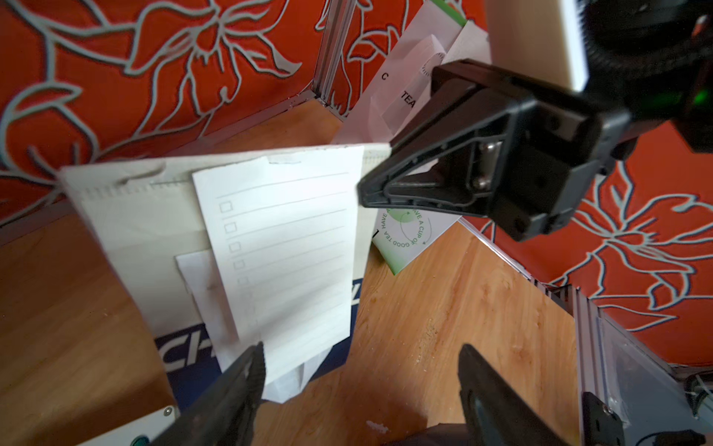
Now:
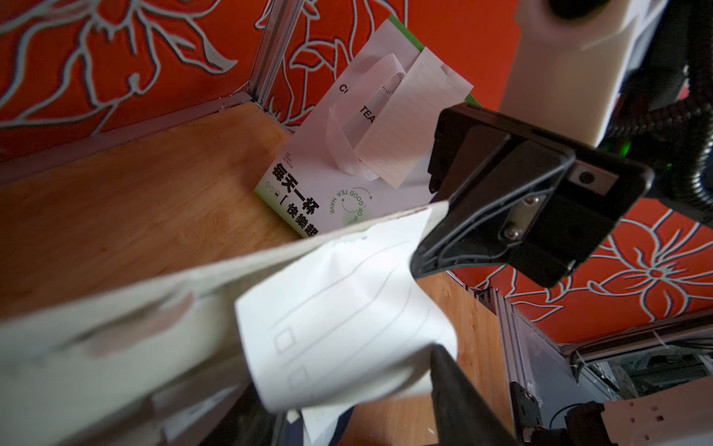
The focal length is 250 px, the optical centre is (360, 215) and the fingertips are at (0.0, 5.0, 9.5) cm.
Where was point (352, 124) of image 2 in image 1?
[393, 111]
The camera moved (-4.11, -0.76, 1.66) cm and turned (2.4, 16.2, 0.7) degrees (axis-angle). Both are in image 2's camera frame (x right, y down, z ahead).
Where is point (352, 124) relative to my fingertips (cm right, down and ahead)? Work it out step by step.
In image 1: (393, 111)
Lens distortion: small
Corrected for the turn = (393, 111) rotated by (-2.4, -16.2, -0.7) degrees = (321, 123)
Shift in x = 321 − 352 = -31 px
Pixels from centre = 321 − 360 = -39 px
Depth = (focal length × move right − pixels from centre × move ahead) ÷ shift = (250 × (-4.11) − (-39) × 1.66) ÷ (-31) = (-1027.5 − (-64.74)) ÷ (-31) = -962.76 ÷ (-31) = 31.1 cm
Right of the camera ≈ -1.0 cm
Down from the camera ≈ -10.7 cm
Offset = (right, down, depth) − fingertips = (-1.0, -10.7, 31.1) − (0.0, 5.0, 9.5) = (-1.0, -15.7, 21.6) cm
Between the fingers? no
